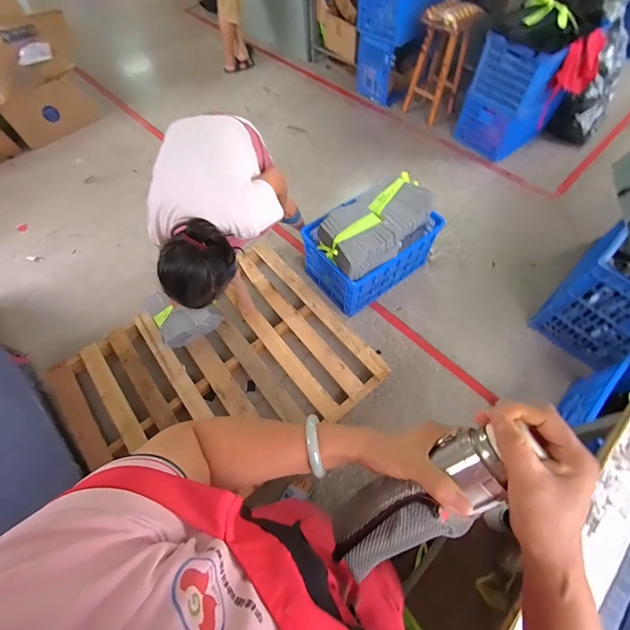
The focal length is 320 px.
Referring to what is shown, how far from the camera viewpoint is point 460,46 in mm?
1926

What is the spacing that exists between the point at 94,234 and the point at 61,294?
1.308ft

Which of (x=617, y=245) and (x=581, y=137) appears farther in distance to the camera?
(x=581, y=137)

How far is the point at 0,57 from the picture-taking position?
1.837 m

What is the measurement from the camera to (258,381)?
1429 millimetres

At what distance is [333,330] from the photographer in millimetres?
1525

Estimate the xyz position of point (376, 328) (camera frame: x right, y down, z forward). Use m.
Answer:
(0.303, 0.065, 1.591)

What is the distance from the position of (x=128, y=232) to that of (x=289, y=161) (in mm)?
1237

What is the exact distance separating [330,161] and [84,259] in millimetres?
1713

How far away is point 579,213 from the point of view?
1810mm

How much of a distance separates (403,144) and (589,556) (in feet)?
7.361

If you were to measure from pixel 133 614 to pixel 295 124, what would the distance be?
2658 mm

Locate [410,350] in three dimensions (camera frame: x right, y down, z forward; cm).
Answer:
(44.5, 16.7, 150.8)

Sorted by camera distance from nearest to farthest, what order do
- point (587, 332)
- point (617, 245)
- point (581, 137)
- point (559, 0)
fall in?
1. point (617, 245)
2. point (587, 332)
3. point (559, 0)
4. point (581, 137)

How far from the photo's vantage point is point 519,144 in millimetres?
2064

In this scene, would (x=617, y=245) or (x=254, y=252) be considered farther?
(x=254, y=252)

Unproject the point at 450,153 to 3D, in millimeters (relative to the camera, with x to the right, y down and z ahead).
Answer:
(873, -1042, 2077)

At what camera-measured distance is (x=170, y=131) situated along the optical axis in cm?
94.9

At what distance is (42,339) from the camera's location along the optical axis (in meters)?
1.609

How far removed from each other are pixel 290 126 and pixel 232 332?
1.662 metres

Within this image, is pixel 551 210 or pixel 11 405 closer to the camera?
pixel 11 405

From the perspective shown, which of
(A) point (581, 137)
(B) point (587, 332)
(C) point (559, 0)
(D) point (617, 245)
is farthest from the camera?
(A) point (581, 137)

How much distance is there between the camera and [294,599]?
0.243m
